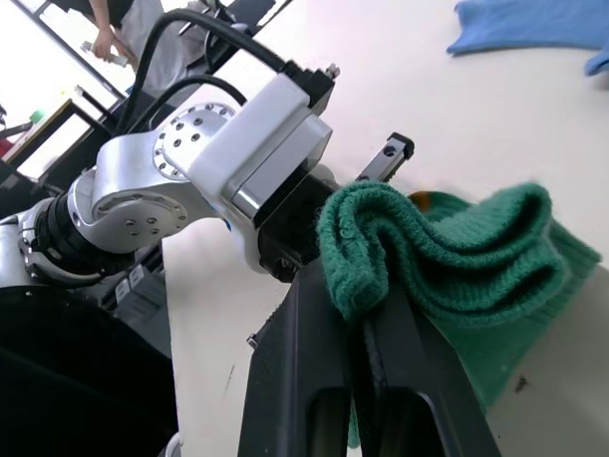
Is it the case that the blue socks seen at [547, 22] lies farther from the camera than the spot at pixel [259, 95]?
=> yes
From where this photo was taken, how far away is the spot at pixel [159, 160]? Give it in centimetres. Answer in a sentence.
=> Seen from the camera, the spot at pixel [159, 160] lies at a depth of 22.7 centimetres.
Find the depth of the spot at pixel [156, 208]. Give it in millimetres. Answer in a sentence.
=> From the viewpoint of this photo, the spot at pixel [156, 208] is 238 millimetres away.
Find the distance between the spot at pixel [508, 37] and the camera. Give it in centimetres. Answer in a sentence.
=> Measured from the camera, the spot at pixel [508, 37] is 26.0 centimetres away.
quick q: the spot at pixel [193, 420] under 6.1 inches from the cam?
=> no
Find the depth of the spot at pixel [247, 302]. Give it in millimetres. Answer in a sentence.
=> The distance from the camera to the spot at pixel [247, 302] is 252 millimetres.
